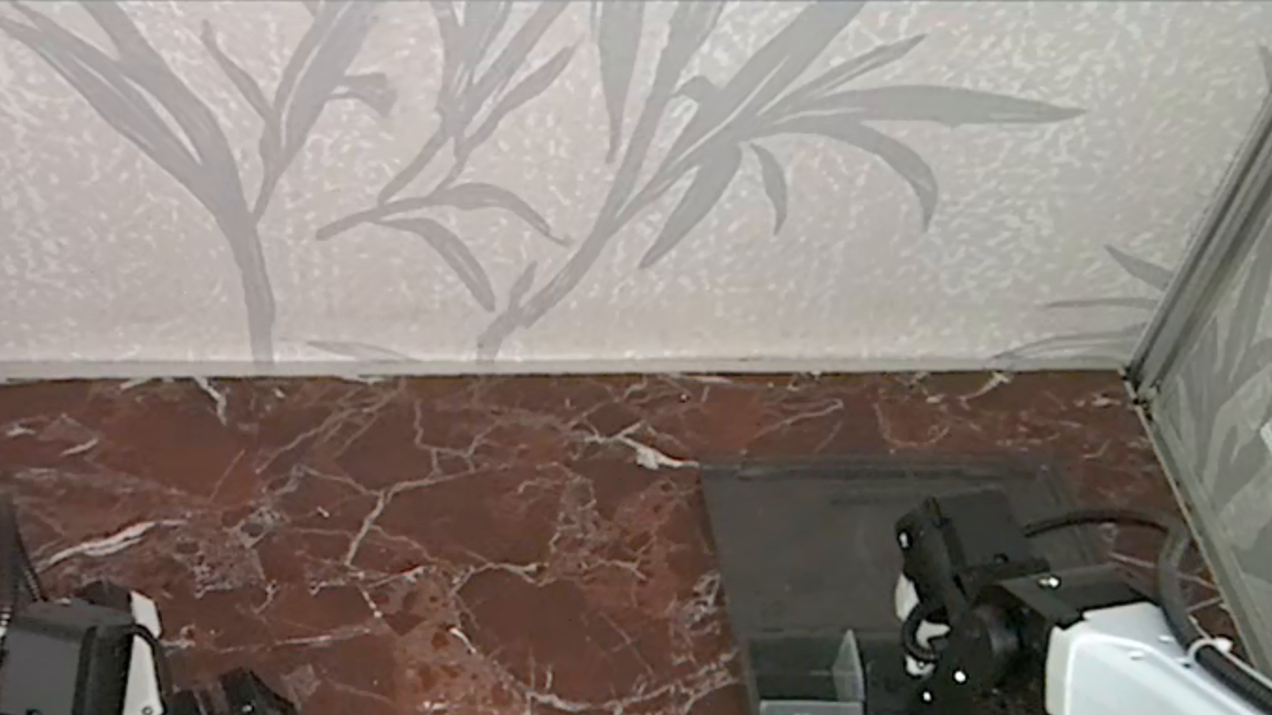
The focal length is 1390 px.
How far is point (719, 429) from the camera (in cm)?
120.0
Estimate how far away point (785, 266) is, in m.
1.199
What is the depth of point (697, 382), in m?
1.235
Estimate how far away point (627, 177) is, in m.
1.132
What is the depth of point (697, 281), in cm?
121.3
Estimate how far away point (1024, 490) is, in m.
1.159
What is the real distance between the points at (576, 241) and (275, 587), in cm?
39.0
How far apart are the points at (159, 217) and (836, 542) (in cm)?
61.8
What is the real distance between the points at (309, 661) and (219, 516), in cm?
16.3
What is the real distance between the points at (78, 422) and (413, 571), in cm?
33.6
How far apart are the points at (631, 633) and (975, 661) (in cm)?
39.1
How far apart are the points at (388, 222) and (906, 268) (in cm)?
45.1
